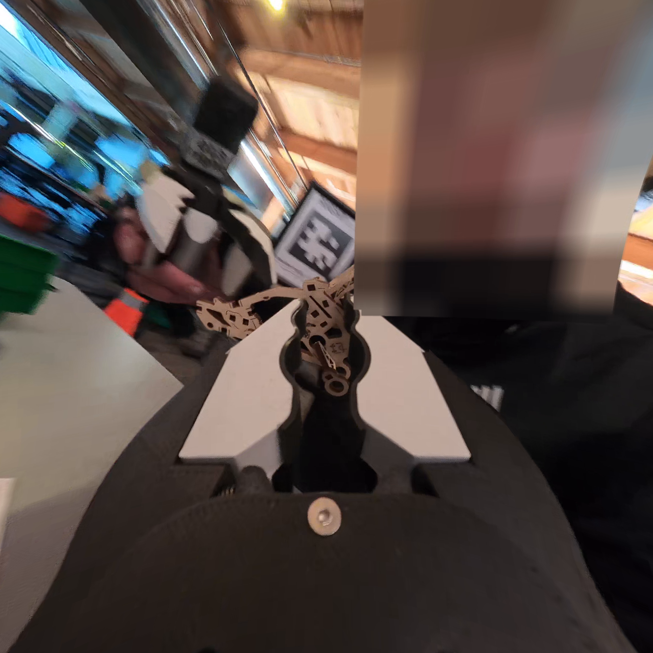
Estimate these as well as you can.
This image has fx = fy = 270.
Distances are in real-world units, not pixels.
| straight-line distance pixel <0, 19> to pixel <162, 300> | 7.30 m |
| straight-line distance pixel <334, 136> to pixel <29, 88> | 4.76 m |
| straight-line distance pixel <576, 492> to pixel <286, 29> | 4.28 m |
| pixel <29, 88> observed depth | 4.20 m |
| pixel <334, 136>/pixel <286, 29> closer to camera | pixel <286, 29> |
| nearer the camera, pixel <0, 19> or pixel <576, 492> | pixel <576, 492> |
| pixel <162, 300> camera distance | 0.25 m |
